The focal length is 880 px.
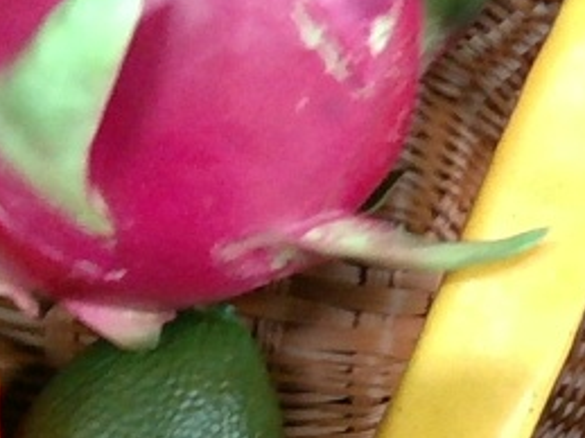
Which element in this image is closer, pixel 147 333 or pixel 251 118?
pixel 251 118

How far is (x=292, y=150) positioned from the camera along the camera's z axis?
0.557 ft

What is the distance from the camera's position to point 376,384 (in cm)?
27.5

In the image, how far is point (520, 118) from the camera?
0.191 meters

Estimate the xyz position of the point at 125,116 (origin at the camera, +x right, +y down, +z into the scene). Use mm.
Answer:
(-29, -17, 163)

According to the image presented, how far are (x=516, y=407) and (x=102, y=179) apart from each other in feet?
0.293

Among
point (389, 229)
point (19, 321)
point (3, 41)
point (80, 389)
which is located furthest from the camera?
point (19, 321)

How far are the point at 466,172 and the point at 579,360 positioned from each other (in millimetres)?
71

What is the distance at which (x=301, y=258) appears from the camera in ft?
0.620

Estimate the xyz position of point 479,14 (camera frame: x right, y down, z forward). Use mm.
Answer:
(54, -58, 255)

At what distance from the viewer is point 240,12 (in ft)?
0.523

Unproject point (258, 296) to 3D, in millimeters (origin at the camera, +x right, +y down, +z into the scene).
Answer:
(-10, 23, 263)

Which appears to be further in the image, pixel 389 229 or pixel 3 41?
pixel 389 229

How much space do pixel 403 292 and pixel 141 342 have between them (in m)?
0.102

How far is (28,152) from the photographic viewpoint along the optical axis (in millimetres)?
161

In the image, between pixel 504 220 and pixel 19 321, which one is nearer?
pixel 504 220

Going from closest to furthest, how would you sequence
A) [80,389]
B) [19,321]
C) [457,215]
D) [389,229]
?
[389,229] < [80,389] < [19,321] < [457,215]

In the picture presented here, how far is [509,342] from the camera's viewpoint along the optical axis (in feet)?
0.560

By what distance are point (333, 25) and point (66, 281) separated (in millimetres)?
74

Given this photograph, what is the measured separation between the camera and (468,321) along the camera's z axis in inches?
6.80

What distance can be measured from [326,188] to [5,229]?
0.062 m

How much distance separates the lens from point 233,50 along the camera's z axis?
0.161m
